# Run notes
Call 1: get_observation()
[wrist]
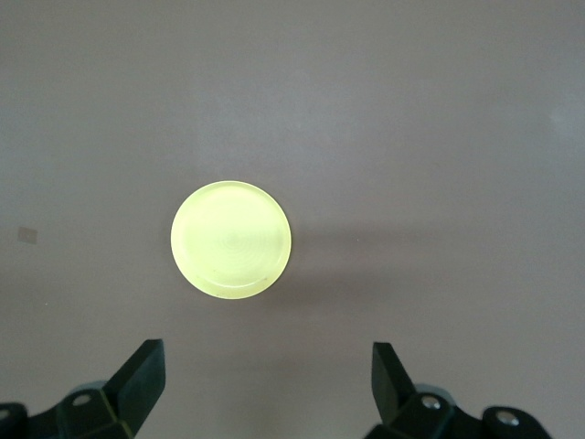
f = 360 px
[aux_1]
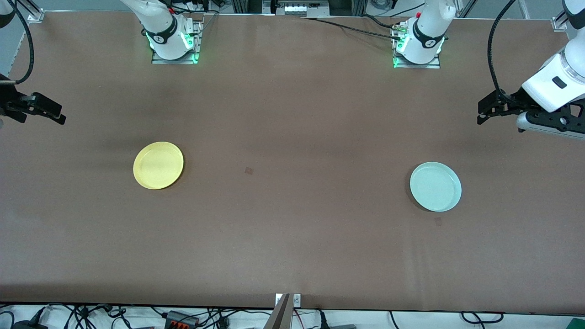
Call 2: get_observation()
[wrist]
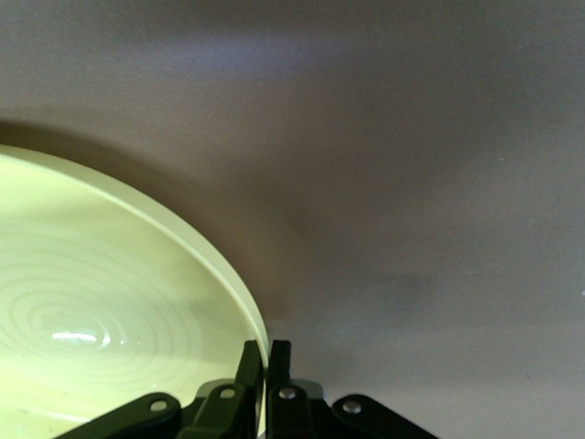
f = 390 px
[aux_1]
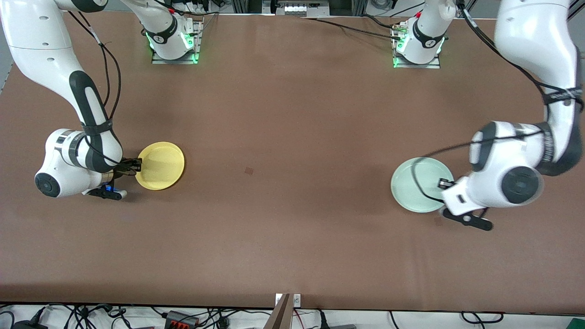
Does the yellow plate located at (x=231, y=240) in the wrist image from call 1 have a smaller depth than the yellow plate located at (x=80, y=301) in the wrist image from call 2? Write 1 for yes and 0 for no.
0
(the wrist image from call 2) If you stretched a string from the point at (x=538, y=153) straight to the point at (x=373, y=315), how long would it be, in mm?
80
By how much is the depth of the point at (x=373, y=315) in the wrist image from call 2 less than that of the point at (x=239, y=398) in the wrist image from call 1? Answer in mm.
441
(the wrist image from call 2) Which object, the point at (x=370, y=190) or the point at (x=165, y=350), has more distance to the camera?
point at (x=165, y=350)
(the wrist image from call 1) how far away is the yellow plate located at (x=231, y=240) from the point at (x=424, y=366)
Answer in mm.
381
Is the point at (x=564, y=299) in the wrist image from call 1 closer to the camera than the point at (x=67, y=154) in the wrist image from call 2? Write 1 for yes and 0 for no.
0
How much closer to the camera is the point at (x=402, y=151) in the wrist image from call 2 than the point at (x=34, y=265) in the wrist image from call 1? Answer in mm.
454
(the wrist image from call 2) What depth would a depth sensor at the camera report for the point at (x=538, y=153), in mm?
110
